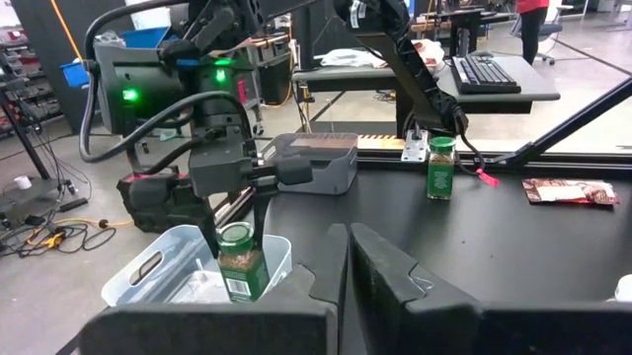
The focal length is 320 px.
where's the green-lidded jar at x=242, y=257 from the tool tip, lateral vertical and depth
left by 97 mm; down by 149 mm; forward by 211 mm
